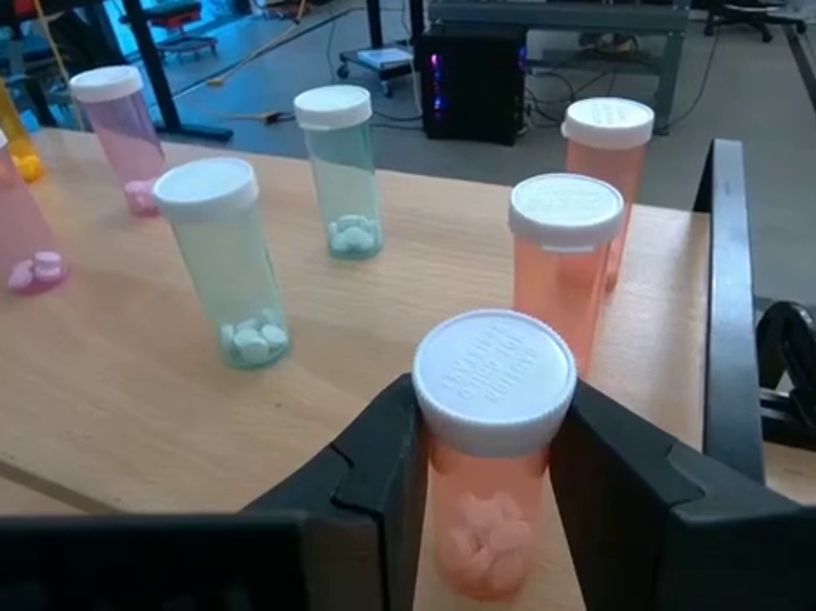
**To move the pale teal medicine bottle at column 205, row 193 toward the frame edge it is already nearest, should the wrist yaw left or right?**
right

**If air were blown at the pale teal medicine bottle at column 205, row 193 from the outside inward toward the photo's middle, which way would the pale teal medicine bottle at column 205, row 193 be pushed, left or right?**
right

